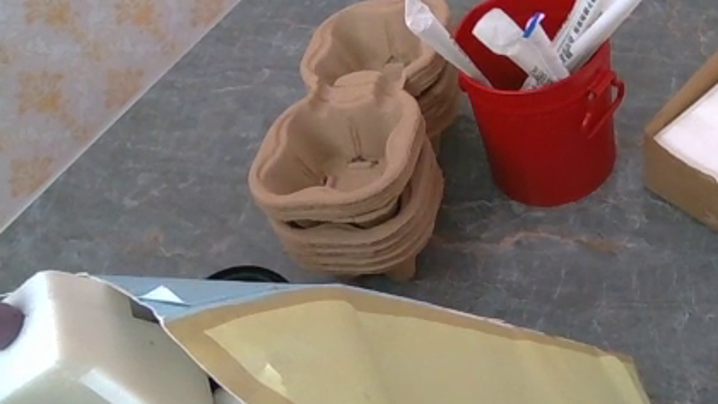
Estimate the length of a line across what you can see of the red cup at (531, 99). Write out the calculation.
Actual span ≈ 8.6 cm
Opposite edges: (476, 119), (612, 71)
Span in the image = √((612 - 476)² + (119 - 71)²) = 144 px
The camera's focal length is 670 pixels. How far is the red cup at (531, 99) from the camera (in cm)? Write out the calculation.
Depth = focal length · actual span / span in the image = 670 · 8.6 / 144 = 40.0 cm
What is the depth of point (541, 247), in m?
0.46
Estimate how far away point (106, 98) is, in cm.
76.7
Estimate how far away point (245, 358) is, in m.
0.10
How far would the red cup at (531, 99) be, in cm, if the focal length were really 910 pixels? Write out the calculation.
Depth = focal length · actual span / span in the image = 910 · 8.6 / 144 = 54.3 cm
